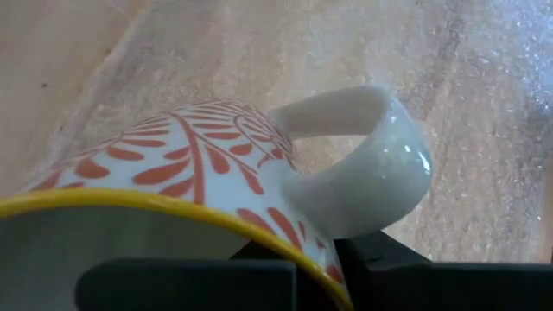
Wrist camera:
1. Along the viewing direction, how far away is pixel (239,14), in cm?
18.9 centimeters.
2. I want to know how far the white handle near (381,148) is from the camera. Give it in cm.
7.2 centimeters.
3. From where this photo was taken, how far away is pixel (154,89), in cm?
16.9 centimeters.
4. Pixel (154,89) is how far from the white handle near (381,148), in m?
0.147 meters.
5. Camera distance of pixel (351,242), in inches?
2.6 inches.
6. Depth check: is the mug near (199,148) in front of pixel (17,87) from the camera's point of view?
Yes.
